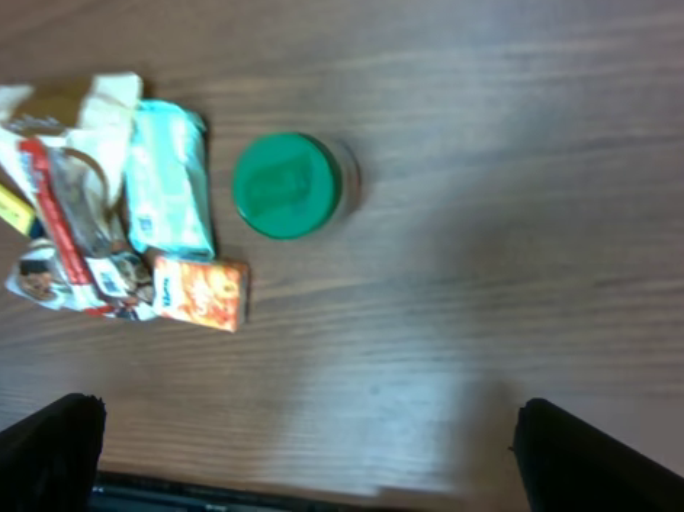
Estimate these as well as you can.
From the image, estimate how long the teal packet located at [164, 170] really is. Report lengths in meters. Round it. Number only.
0.13
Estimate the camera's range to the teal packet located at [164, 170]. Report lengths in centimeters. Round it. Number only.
37
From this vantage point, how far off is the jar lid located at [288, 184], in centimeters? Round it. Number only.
29
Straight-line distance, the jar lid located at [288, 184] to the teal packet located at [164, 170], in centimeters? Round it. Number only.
14
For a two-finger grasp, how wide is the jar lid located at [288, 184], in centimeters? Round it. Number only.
7
